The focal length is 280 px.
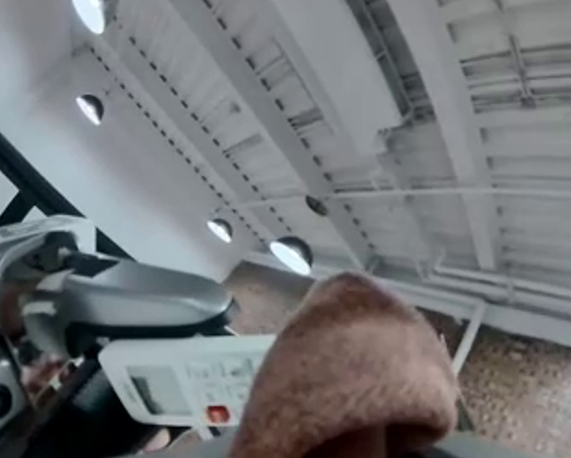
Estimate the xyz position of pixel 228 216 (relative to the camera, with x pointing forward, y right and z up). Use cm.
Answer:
(682.8, -134.2, 32.1)

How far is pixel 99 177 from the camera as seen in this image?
541.9 centimetres

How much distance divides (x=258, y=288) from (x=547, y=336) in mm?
5009

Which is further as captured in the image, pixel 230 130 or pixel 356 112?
pixel 230 130

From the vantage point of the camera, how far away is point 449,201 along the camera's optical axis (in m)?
2.332

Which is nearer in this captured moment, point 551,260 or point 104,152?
point 551,260

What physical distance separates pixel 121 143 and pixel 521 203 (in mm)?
6681

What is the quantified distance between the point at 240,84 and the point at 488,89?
232.1 centimetres

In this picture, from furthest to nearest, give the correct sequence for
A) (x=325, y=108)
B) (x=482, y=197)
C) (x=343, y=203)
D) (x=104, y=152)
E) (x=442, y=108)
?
(x=104, y=152)
(x=343, y=203)
(x=325, y=108)
(x=482, y=197)
(x=442, y=108)

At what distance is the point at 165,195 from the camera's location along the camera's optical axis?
20.109ft

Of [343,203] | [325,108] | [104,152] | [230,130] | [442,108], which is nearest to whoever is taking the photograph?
[442,108]

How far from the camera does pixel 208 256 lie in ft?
21.662

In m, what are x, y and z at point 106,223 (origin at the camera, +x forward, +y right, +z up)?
(5.500, -3.637, 0.220)

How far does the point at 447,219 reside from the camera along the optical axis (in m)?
2.501

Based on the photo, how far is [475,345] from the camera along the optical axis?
215.0cm

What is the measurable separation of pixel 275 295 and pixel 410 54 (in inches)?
169.97

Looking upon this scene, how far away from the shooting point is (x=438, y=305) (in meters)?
2.743

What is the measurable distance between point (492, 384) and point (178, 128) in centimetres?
537.6

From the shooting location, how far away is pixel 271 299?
510.8 cm

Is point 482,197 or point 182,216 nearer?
point 482,197

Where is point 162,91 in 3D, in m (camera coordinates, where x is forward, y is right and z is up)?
(4.319, -1.969, 2.176)

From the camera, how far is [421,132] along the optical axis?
2116 mm

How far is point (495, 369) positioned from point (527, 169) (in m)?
1.788
